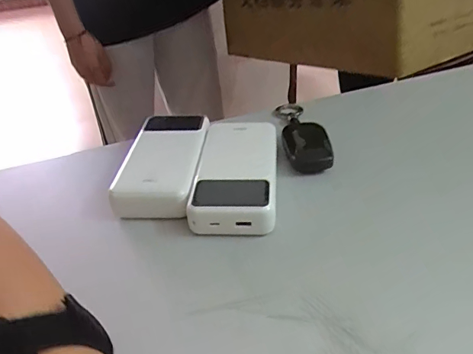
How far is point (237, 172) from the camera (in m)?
0.364
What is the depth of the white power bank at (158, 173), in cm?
39.7
